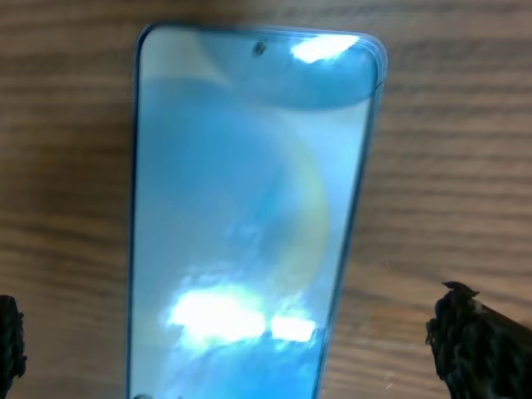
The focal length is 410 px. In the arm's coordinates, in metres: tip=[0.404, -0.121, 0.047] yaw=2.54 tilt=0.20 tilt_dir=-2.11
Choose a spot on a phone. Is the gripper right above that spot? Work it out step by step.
Phone: pixel (257, 98)
Spot straight below the gripper: (215, 238)
Offset right in the image ≈ 0.013 m
Offset up in the image ≈ 0.048 m
Image right, in the arm's axes = (cos(yaw), sin(yaw)) = (cos(2.54), sin(2.54)) = (-0.824, 0.566)
Image up, in the arm's axes = (-sin(yaw), cos(yaw)) = (-0.566, -0.824)
Move = offset right × image right + offset up × image up = 0.013 × (-0.824, 0.566) + 0.048 × (-0.566, -0.824) = (-0.038, -0.032) m
New position = tip + move = (0.404, -0.121) + (-0.038, -0.032) = (0.366, -0.153) m
Length of the move = √((-0.038)² + (-0.032)²) = 0.050 m
Lined up (within 0.02 m)? 0.050 ≥ 0.02, so no
